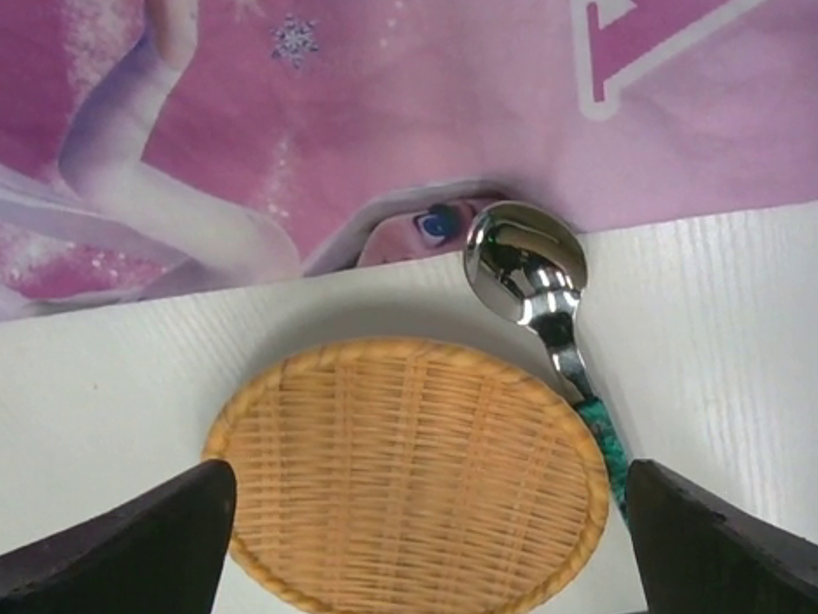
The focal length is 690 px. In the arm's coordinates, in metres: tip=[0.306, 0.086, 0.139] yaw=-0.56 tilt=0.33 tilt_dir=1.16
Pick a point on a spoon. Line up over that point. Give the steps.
Spoon: pixel (524, 259)
Where the gripper would land: (448, 258)
Error right in the image ≈ 0.026 m
Error up in the image ≈ 0.010 m
Image right, in the arm's axes = (cos(yaw), sin(yaw)) = (cos(-0.56), sin(-0.56)) = (0.847, -0.531)
Image up, in the arm's axes = (-sin(yaw), cos(yaw)) = (0.531, 0.847)
Move = error right × image right + error up × image up = 0.026 × (0.847, -0.531) + 0.010 × (0.531, 0.847) = (0.027, -0.005) m
Goal = tip + move = (0.306, 0.086) + (0.027, -0.005) = (0.333, 0.081) m
Distance to move = √(0.027² + (-0.005)²) = 0.027 m
Already lined up (within 0.02 m)? 0.027 ≥ 0.02, so no
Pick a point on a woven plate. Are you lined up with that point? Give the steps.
Woven plate: pixel (422, 489)
Where the gripper would land: (448, 258)
Error right in the image ≈ -0.010 m
Error up in the image ≈ -0.112 m
Image right, in the arm's axes = (cos(yaw), sin(yaw)) = (cos(-0.56), sin(-0.56)) = (0.847, -0.531)
Image up, in the arm's axes = (-sin(yaw), cos(yaw)) = (0.531, 0.847)
Move = error right × image right + error up × image up = -0.010 × (0.847, -0.531) + (-0.112) × (0.531, 0.847) = (-0.068, -0.090) m
Goal = tip + move = (0.306, 0.086) + (-0.068, -0.090) = (0.238, -0.004) m
Distance to move = √((-0.068)² + (-0.090)²) = 0.113 m
Lined up (within 0.02 m)? 0.113 ≥ 0.02, so no
